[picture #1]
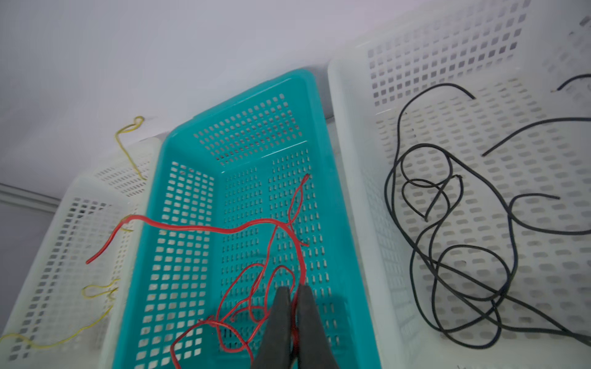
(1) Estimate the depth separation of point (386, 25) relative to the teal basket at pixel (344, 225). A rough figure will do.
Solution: Roughly 0.07m farther from the camera.
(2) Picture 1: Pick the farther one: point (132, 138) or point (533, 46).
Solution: Point (132, 138) is more distant.
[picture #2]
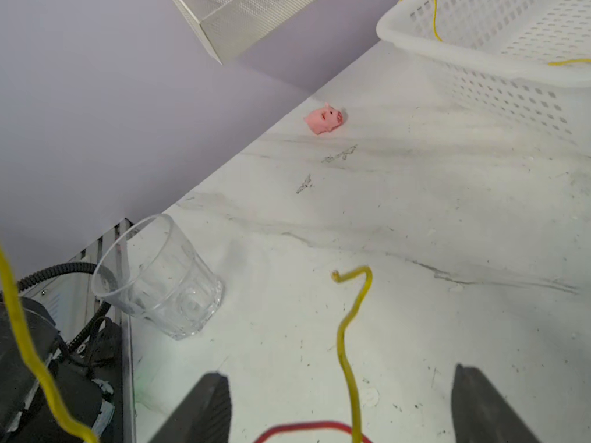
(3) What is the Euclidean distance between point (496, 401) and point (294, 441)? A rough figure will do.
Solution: Approximately 0.23m.
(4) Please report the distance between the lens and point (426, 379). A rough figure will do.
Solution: The camera is 0.26m from point (426, 379).
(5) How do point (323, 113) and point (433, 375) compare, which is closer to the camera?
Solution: Point (433, 375) is closest.
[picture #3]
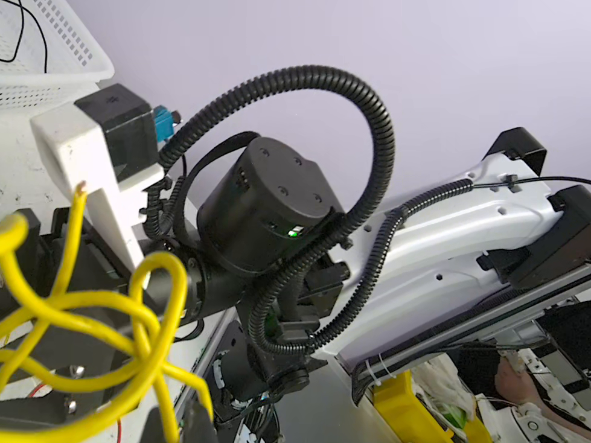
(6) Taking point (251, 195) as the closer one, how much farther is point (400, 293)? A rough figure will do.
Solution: By about 0.22m.
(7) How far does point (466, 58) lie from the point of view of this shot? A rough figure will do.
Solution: I'd estimate 0.71m.
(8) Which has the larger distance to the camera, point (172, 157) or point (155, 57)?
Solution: Point (155, 57) sits farther back.
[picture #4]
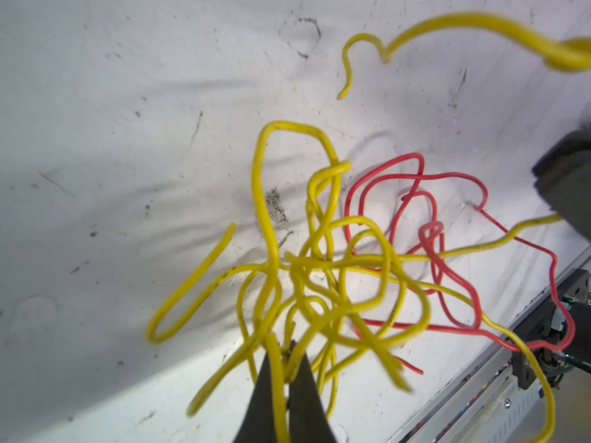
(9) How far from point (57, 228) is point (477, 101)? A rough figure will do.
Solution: It comes to 0.29m.
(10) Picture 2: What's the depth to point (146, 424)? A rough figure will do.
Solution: 0.37m, roughly.
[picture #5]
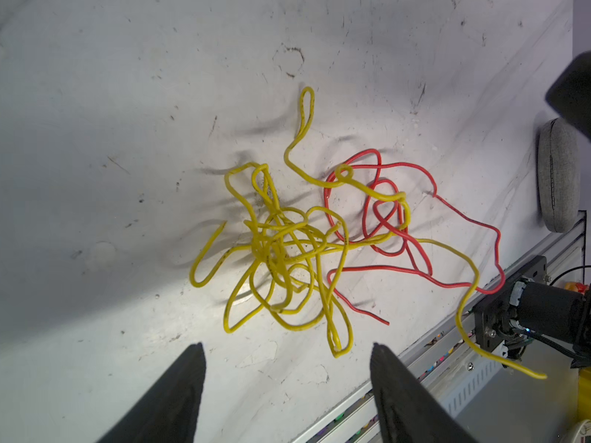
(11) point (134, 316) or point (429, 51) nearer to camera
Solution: Point (134, 316) is closer to the camera.
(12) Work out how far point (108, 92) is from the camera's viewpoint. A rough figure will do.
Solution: Close to 0.13m.
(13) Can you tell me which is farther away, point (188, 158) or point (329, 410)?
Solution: Point (329, 410) is farther.
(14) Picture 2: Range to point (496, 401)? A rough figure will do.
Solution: Point (496, 401) sits about 0.08m away.
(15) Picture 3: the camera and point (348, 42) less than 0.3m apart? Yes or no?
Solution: No.
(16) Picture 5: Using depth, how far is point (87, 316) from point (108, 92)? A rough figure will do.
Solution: 0.11m or so.
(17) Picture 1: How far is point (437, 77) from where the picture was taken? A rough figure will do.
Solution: Maybe 0.28m.
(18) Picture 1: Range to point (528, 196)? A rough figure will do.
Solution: Maybe 0.20m.
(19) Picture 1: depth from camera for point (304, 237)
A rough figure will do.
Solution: Its depth is about 0.29m.
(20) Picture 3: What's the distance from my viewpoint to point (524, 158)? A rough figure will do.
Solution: Approximately 0.40m.
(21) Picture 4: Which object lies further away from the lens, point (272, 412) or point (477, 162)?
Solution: Point (477, 162) is the farther one.
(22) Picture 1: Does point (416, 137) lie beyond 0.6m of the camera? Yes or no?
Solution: No.
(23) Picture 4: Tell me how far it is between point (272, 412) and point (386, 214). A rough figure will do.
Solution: approx 0.14m
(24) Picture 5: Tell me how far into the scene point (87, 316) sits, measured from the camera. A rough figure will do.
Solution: It's roughly 0.13m from the lens.
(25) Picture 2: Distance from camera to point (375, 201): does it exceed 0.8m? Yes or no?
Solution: No.
